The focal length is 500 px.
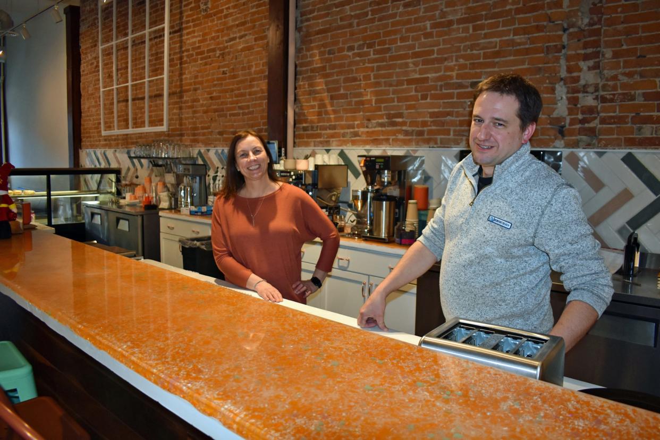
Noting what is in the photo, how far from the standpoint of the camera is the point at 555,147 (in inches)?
143

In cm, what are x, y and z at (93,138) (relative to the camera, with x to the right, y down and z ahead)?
(-420, -144, 892)

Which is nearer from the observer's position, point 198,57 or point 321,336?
point 321,336

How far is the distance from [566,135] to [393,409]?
3222 mm

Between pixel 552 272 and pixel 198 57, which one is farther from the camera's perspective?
pixel 198 57

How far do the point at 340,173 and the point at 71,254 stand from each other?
2.83 metres

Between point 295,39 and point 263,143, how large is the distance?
294 cm

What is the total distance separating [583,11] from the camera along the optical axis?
3.43 m

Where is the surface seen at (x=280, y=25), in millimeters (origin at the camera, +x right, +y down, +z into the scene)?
(-511, -2026, 5227)

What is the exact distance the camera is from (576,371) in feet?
9.05

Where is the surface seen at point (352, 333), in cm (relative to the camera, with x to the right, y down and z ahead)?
(6, 29, 129)

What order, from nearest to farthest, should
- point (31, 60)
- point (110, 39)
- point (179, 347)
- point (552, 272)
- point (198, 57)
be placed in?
1. point (179, 347)
2. point (552, 272)
3. point (198, 57)
4. point (110, 39)
5. point (31, 60)

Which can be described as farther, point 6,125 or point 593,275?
point 6,125

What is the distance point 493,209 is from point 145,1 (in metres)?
7.04

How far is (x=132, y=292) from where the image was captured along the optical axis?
166 centimetres

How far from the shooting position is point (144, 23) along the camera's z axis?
7.46 metres

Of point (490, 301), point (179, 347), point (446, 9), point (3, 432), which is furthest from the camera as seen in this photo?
point (446, 9)

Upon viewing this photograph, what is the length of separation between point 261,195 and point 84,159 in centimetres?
772

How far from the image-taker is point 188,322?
1354mm

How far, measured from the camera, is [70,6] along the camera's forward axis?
8852 mm

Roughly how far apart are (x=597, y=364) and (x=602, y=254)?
2.91 feet

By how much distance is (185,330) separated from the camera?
1285 millimetres

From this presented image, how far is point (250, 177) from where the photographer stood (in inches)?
107
